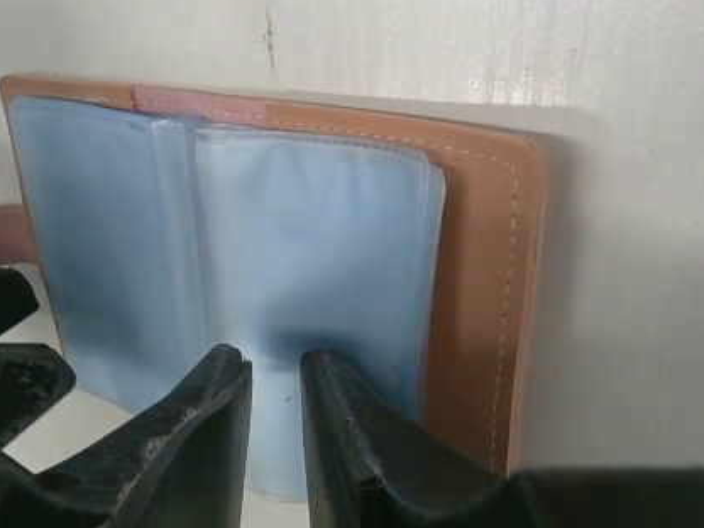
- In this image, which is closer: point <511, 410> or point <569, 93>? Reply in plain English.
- Looking at point <511, 410> and point <569, 93>, what sits nearer the lens is point <569, 93>.
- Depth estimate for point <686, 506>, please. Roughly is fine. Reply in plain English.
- The estimated depth of point <686, 506> from the camera is 34 mm.
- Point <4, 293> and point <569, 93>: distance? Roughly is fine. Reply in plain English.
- The actual distance between point <4, 293> and point <569, 93> is close to 179 mm.
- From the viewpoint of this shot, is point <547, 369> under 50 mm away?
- no
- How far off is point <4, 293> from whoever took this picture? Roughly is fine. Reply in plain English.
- From the look of it, point <4, 293> is 203 mm from the camera.
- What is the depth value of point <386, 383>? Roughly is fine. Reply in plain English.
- Point <386, 383> has a depth from the camera of 137 mm.
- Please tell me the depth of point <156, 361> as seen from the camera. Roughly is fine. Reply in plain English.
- The distance between the lens and point <156, 361> is 184 mm.
